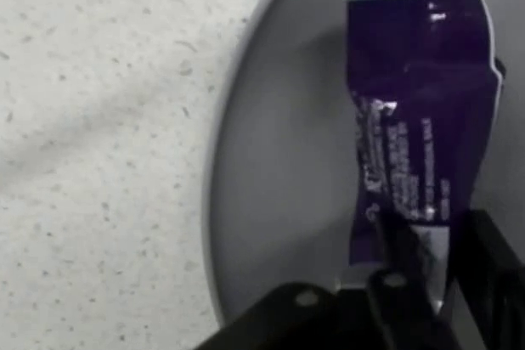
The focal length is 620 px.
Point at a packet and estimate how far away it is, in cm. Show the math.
Location: (422, 83)
Opposite edges: (357, 146), (487, 146)
Size in pixels = 487 - 357 = 130 px
Real size ≈ 3.0 cm
Distance from the camera = focal length × real size / size in pixels = 620 × 3.0 / 130 = 14.3 cm
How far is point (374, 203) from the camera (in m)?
0.158
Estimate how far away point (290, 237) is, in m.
0.195
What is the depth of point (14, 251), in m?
0.212
